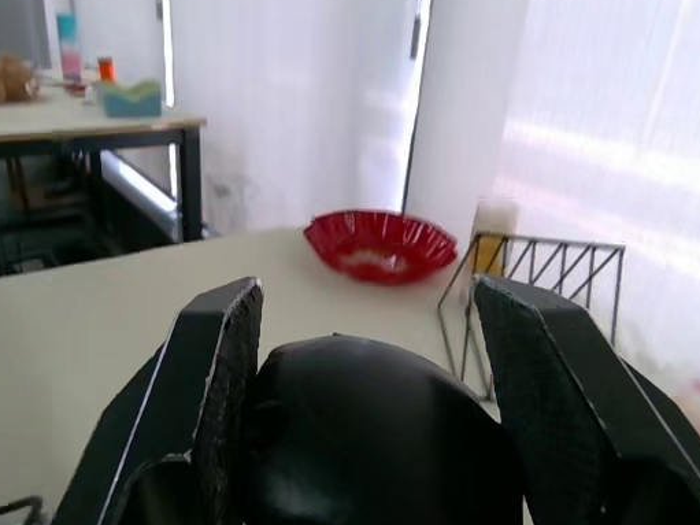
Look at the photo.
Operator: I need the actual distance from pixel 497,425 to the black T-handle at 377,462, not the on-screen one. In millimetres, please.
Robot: ~26mm
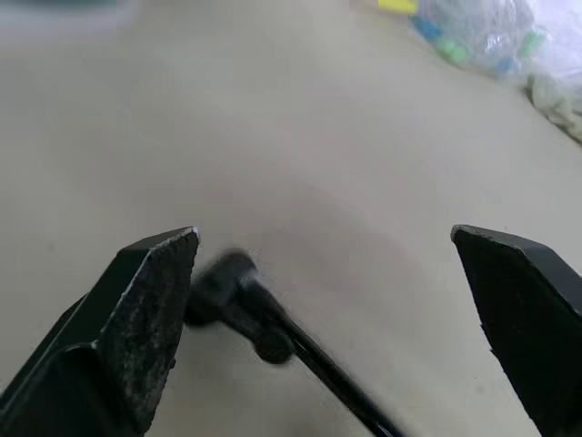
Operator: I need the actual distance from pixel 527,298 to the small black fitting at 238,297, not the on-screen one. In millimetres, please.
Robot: ~84mm
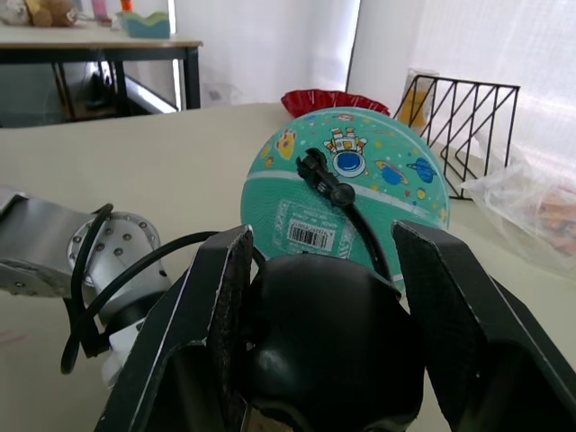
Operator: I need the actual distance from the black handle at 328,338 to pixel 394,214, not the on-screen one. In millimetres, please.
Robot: ~176mm
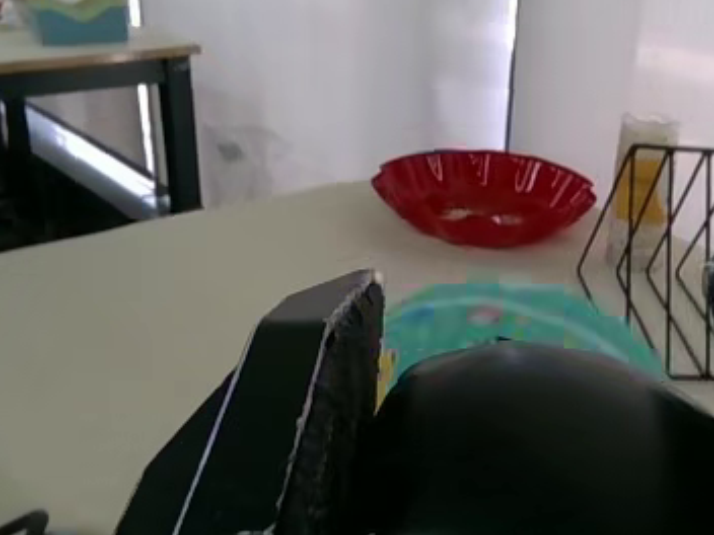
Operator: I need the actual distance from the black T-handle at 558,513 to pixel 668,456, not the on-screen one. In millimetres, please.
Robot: ~14mm
